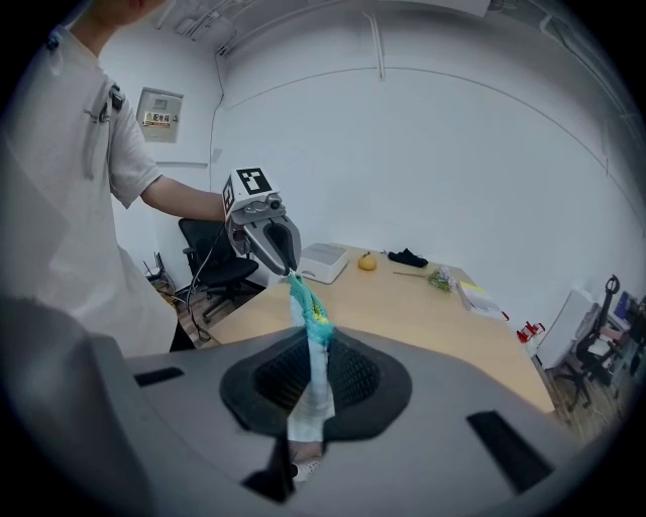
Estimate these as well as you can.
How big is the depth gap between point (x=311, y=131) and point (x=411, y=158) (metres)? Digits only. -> 0.177
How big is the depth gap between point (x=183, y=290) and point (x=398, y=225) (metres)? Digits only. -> 0.382
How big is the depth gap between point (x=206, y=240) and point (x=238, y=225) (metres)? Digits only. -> 1.000
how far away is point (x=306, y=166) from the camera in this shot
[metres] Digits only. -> 1.083
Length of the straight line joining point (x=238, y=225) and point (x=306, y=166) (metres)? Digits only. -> 1.072
